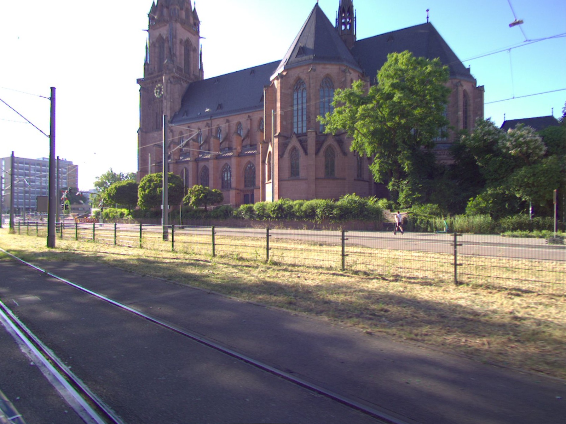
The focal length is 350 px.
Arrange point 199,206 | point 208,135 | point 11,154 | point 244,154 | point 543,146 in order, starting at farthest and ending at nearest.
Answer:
point 208,135
point 244,154
point 199,206
point 11,154
point 543,146

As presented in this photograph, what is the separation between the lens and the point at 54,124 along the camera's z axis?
16456 millimetres

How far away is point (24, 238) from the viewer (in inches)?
552

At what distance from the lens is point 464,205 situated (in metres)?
33.9

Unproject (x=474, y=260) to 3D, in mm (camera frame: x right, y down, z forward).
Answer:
(4336, 1067, 8244)

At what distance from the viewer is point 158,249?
389 inches

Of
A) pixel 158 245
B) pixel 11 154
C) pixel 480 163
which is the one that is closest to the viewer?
pixel 158 245

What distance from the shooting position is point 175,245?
11.2 metres

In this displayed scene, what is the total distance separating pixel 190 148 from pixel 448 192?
4666 centimetres

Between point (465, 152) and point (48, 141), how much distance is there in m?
35.5

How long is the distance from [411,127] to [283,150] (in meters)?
16.6

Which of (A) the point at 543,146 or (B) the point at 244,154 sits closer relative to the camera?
(A) the point at 543,146

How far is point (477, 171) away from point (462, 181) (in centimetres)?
232

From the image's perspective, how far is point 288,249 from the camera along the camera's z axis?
1029 cm

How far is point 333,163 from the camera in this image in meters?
44.6

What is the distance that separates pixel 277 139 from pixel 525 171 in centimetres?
2711

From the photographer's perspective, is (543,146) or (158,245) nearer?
(158,245)

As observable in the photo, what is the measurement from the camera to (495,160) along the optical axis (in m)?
30.7

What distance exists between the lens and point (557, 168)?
26.5 metres

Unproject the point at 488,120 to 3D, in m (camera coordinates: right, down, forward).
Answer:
(17.18, -7.47, 30.42)

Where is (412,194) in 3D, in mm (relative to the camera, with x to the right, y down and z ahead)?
(12223, -1591, 34130)

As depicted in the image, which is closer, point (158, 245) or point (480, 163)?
point (158, 245)

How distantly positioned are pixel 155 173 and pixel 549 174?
4719 cm
